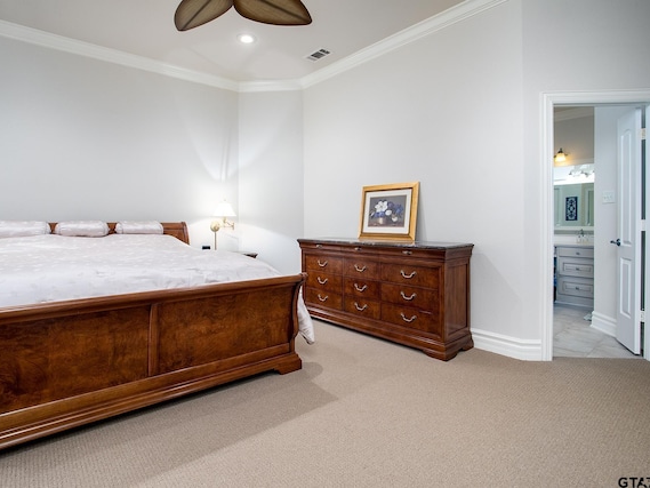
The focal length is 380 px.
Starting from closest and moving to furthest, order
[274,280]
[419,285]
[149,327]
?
[149,327] < [274,280] < [419,285]

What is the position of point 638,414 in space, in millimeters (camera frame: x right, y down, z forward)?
(1732, 944, 2166)

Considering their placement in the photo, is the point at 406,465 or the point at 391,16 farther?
the point at 391,16

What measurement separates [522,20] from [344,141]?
2017mm

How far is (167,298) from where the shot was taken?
6.87 ft

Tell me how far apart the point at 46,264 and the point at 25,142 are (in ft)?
7.28

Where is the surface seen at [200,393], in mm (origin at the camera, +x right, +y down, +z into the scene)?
(-791, 948, 2357)

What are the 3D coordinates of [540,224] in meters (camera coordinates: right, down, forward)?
(1.66, -0.15, 2.98)

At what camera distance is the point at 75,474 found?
1573mm

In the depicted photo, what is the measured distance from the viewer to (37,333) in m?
1.75

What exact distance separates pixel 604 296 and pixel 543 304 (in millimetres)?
1397

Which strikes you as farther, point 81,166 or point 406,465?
point 81,166

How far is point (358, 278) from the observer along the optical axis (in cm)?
365

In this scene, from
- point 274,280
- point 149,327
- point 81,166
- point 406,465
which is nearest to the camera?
point 406,465

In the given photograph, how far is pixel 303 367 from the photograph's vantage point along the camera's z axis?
2800mm

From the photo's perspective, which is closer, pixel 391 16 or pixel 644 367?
pixel 644 367

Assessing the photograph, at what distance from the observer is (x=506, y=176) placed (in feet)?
10.2

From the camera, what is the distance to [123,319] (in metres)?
1.99

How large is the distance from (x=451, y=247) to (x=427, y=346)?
822 millimetres

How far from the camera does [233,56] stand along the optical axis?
4.18m

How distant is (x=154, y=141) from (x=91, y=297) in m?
2.97

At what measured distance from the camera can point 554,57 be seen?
117 inches

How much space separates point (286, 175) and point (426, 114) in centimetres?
200
